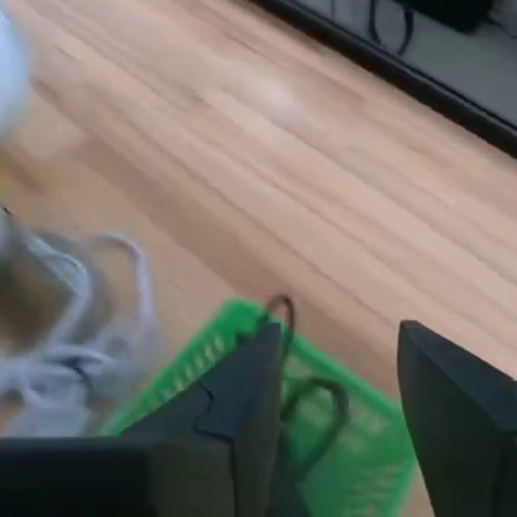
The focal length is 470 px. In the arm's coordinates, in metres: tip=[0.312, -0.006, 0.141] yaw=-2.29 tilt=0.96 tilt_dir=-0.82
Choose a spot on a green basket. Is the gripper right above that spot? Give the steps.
Green basket: pixel (355, 486)
Where the gripper would land: (291, 443)
Error right in the picture ~ 0.029 m
Error up in the picture ~ -0.015 m
Picture right, in the arm's axes = (cos(yaw), sin(yaw)) = (cos(-2.29), sin(-2.29)) = (-0.659, -0.752)
Picture up, in the arm's axes = (-sin(yaw), cos(yaw)) = (0.752, -0.659)
Move = error right * picture right + error up * picture up = 0.029 * (-0.659, -0.752) + (-0.015) * (0.752, -0.659) = (-0.030, -0.012) m
Target = tip + move = (0.312, -0.006) + (-0.030, -0.012) = (0.282, -0.018) m
Distance to move = sqrt((-0.030)**2 + (-0.012)**2) = 0.032 m
Lined up (within 0.02 m)? 0.032 >= 0.02, so no
